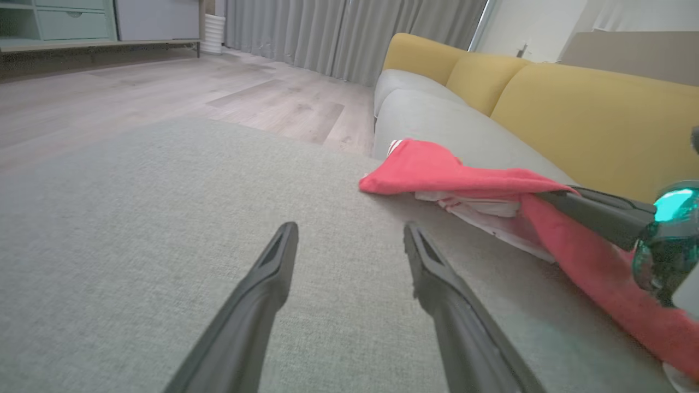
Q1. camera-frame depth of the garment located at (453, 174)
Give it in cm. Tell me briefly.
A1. About 27.9 cm from the camera.

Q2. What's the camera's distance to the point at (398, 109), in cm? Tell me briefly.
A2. Roughly 106.9 cm.

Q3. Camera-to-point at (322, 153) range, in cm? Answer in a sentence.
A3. I'd say 39.9 cm.

